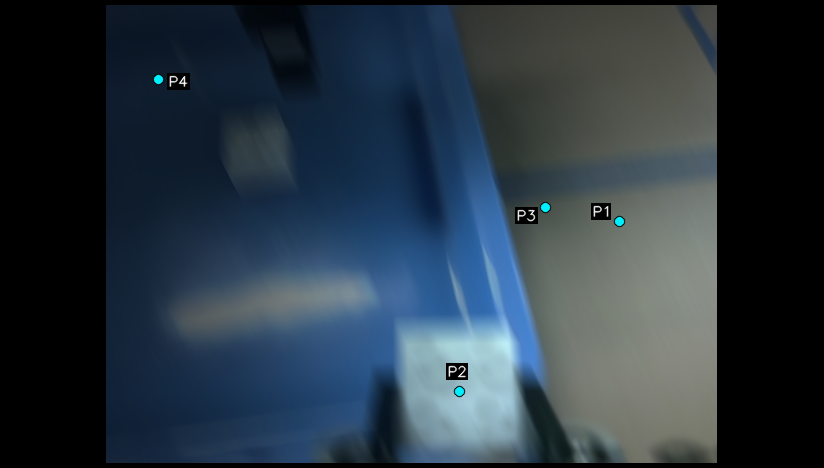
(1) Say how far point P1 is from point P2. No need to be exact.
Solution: 18 centimeters
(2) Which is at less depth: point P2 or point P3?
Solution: point P2
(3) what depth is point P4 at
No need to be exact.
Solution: 34 centimeters
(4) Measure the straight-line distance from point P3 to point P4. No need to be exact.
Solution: 26 centimeters
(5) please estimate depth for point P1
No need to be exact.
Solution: 28 centimeters
